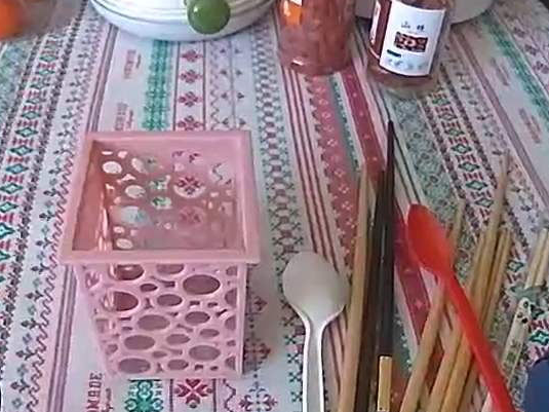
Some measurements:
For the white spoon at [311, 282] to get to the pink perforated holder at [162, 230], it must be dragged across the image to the left.
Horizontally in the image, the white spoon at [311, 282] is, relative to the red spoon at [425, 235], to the left.
